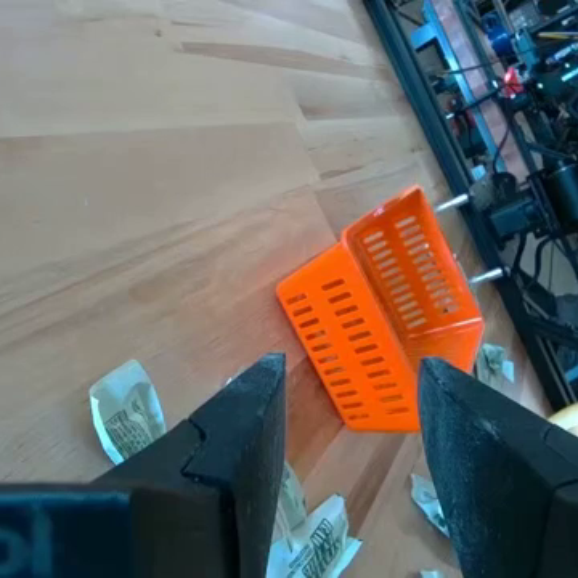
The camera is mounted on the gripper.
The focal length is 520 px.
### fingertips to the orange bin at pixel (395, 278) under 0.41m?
Yes.

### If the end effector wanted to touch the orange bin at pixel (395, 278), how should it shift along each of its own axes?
0.050m to the right, then 0.064m down, then 0.268m forward.

